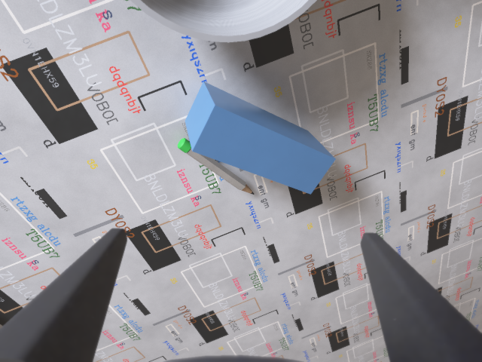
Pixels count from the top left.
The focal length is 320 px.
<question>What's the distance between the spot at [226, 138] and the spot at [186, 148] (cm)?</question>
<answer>6.0</answer>
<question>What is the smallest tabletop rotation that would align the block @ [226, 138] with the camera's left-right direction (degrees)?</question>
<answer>29</answer>
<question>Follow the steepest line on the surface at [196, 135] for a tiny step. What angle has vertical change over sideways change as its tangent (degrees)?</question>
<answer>89</answer>
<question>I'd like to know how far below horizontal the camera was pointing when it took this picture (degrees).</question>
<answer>54</answer>
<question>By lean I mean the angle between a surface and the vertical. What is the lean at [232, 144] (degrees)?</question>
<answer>90</answer>
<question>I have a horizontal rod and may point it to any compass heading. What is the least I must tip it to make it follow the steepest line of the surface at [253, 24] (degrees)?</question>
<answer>81</answer>
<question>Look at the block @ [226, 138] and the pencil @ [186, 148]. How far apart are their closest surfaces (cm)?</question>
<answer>1.3</answer>
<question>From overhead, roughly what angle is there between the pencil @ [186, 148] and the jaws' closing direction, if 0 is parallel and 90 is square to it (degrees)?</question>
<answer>44</answer>
